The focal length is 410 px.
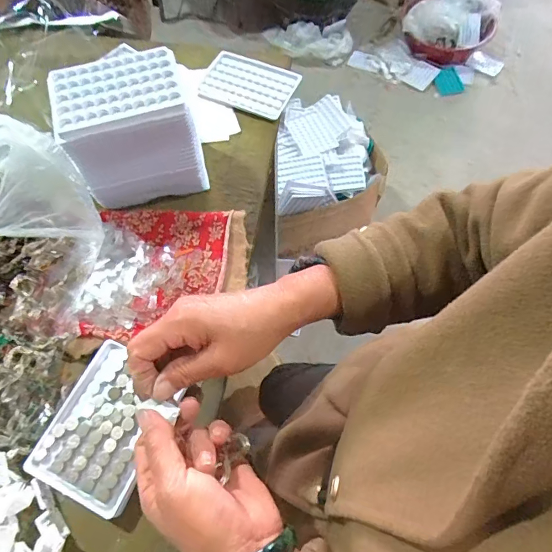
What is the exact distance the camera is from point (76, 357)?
0.407 m

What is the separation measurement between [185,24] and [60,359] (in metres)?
1.673

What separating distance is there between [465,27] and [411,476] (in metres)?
1.735

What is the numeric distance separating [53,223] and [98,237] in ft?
0.158

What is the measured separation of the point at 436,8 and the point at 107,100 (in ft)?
4.991

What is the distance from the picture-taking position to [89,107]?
1.261 ft

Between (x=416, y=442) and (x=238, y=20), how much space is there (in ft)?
6.091

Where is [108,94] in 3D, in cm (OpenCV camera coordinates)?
(-16.2, -17.6, 39.3)

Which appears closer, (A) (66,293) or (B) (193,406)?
(B) (193,406)

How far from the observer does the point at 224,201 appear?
19.62 inches

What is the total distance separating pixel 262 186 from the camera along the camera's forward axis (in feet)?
1.656

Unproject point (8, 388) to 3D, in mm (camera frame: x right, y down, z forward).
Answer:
(-243, 102, 369)

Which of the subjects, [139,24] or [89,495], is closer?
[89,495]

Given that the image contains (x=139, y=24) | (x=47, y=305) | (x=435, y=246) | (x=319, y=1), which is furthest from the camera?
(x=319, y=1)

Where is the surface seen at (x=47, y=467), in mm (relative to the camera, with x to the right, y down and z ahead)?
(-199, 167, 354)

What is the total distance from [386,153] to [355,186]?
55.6cm

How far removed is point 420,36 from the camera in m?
1.517

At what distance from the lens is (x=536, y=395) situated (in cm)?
14.0

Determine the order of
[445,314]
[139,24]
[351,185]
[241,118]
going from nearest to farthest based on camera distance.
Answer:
[445,314] → [241,118] → [139,24] → [351,185]

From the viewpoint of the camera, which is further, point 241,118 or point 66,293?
point 241,118

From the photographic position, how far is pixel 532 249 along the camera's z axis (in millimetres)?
208

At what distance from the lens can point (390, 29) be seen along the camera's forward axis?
5.251ft

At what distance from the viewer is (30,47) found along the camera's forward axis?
53.9 cm
